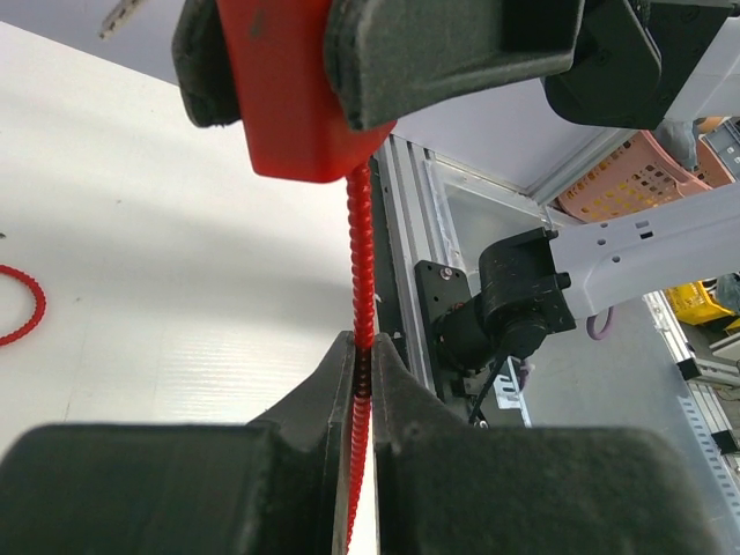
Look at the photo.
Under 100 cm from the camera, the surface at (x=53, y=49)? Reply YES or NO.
YES

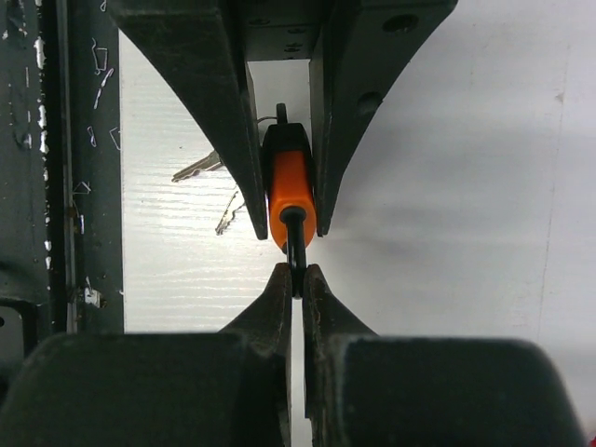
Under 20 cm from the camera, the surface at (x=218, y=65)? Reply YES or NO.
YES

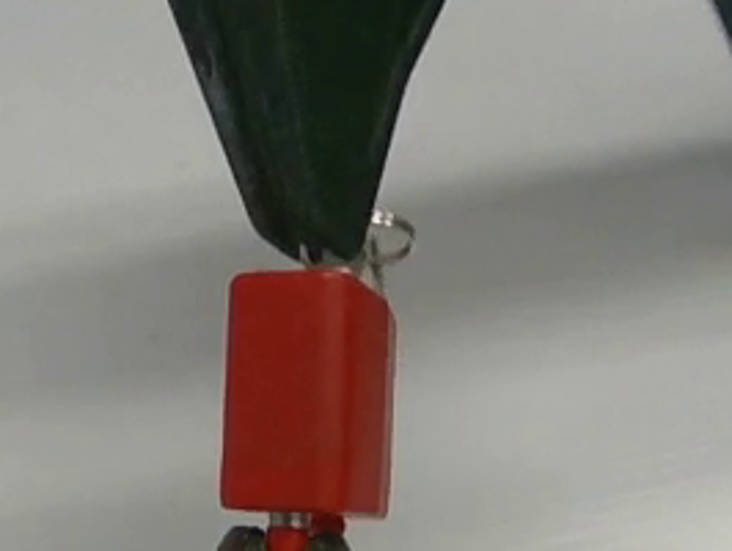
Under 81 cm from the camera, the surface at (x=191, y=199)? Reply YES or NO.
YES

